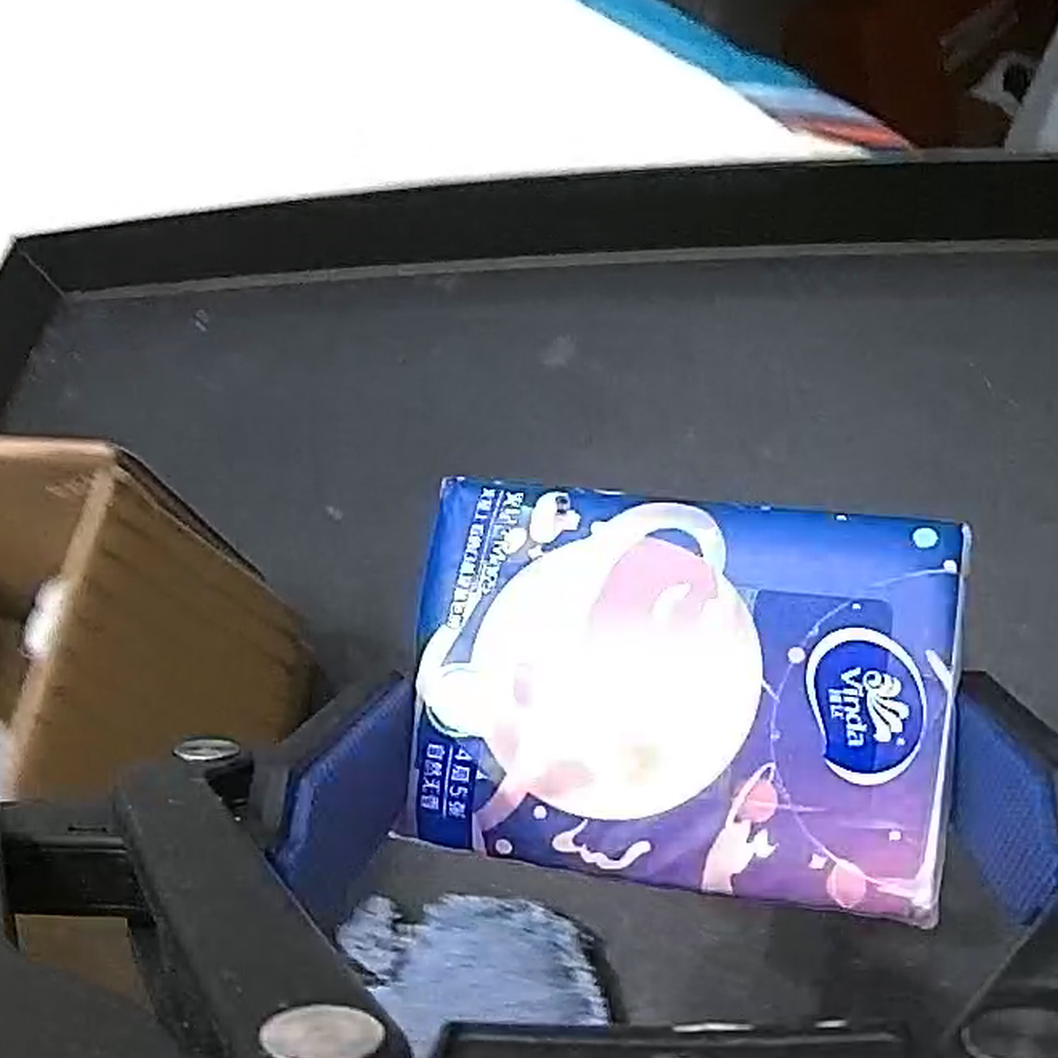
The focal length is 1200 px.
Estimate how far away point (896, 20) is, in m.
0.64
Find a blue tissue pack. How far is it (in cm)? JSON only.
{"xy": [649, 689], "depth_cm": 12.4}
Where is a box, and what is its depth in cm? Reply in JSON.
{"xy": [177, 646], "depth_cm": 23.2}
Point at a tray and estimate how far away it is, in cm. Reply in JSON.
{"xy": [1050, 355], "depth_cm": 29.3}
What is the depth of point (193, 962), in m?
0.06
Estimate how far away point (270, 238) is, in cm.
36.6
